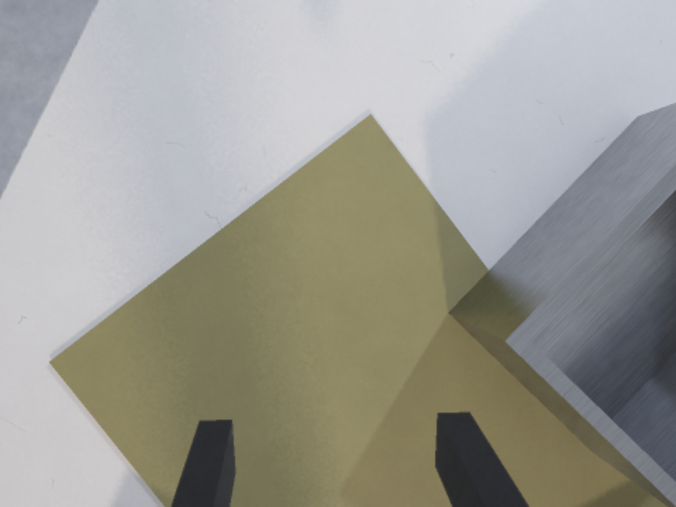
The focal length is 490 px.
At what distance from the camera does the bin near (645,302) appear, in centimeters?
30.3 cm
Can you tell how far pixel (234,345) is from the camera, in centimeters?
28.6 cm
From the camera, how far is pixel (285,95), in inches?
11.3 in
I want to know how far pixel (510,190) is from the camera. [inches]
11.8 in
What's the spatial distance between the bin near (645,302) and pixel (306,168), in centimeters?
21.4 cm
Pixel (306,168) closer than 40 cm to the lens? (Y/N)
Y
